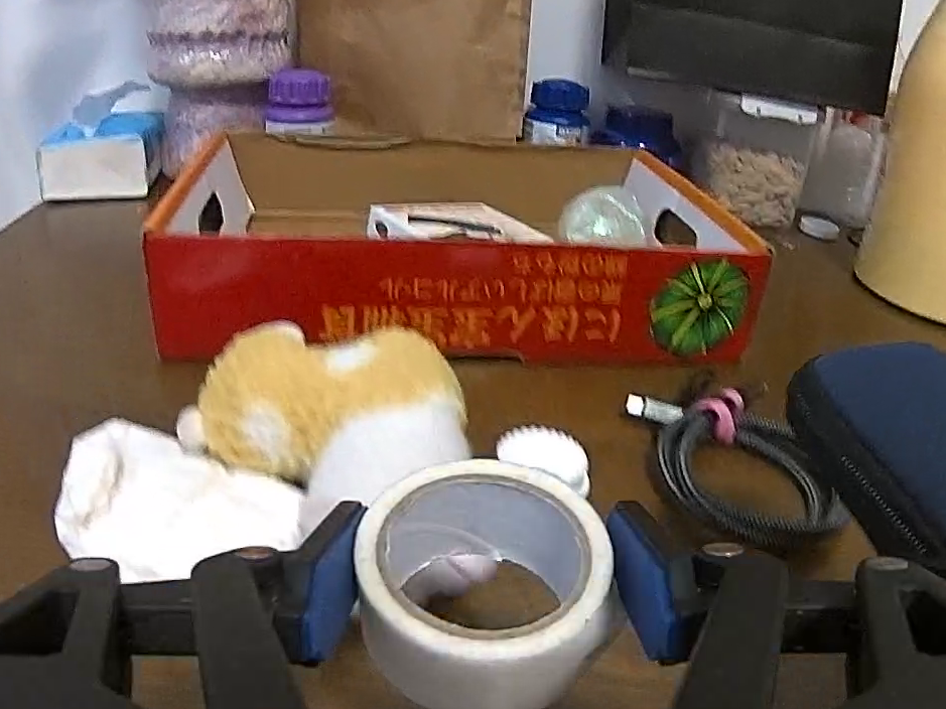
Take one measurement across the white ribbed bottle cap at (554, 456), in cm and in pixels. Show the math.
True size ≈ 3.9 cm
Edge pixels: (504, 434), (588, 472)
Apparent size = sqrt((588 - 504)^2 + (472 - 434)^2) = 92 px
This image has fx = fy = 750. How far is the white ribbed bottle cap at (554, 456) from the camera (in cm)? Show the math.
Distance = focal length * true size / apparent size = 750 * 3.9 / 92 = 31.8 cm
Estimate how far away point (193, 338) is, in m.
0.36
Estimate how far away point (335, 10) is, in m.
0.62
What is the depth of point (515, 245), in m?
0.36
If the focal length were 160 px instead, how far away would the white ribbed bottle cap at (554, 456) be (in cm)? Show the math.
Distance = focal length * true size / apparent size = 160 * 3.9 / 92 = 6.8 cm
